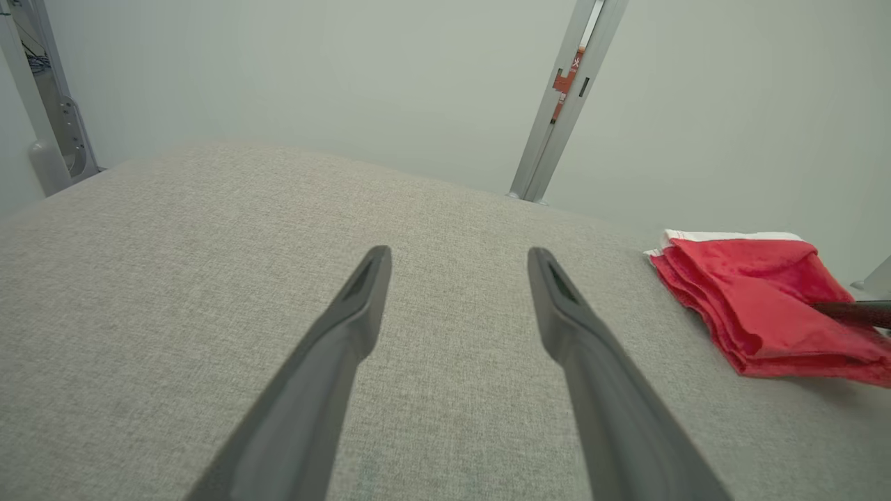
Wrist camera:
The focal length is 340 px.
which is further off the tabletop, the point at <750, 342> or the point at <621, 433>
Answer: The point at <621, 433>
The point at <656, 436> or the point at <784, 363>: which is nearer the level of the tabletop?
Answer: The point at <784, 363>
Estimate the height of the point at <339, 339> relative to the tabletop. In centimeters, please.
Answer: 11.8 cm
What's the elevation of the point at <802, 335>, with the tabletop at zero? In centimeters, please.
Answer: 4.5 cm
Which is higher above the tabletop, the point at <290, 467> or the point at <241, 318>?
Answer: The point at <290, 467>
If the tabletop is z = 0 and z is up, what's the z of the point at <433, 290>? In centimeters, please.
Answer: 0.0 cm
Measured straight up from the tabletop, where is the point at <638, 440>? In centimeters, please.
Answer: 12.9 cm
